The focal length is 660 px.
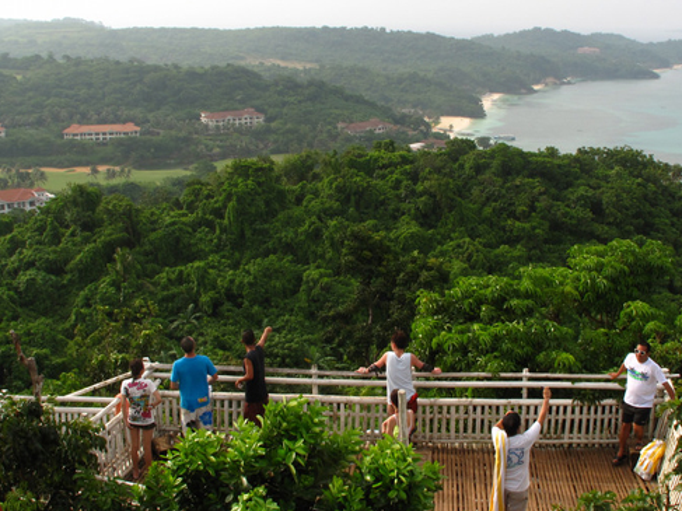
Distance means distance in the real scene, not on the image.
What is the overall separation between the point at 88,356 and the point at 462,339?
10.7m

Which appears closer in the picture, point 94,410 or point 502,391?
point 94,410

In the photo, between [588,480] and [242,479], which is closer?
[242,479]

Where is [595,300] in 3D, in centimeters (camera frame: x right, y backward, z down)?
(359, -925, 63)

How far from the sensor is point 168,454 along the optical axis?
4.19 metres

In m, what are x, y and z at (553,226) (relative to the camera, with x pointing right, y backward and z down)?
(9.19, -28.39, -1.27)

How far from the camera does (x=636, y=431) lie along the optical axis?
6.51 m

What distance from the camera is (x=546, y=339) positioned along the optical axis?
7814 millimetres

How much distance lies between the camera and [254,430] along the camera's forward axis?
418 cm

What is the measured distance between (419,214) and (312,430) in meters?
23.9

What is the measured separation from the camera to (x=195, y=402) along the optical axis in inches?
245

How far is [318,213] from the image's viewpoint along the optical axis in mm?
27963

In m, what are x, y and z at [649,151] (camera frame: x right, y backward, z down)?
(36.97, -78.70, -12.44)

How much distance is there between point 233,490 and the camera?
404 centimetres

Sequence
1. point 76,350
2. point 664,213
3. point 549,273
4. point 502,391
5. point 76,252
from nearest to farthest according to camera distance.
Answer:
1. point 502,391
2. point 549,273
3. point 76,350
4. point 76,252
5. point 664,213

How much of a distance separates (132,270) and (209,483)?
2085cm

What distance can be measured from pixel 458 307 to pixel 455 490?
126 inches

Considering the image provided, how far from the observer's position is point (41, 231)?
27.0 metres

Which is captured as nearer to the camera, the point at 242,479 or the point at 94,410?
the point at 242,479

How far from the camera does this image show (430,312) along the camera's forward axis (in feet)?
29.5

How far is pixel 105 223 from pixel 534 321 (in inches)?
881

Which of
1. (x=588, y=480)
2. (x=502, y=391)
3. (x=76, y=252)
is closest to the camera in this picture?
(x=588, y=480)

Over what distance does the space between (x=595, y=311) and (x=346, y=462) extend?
6297 millimetres
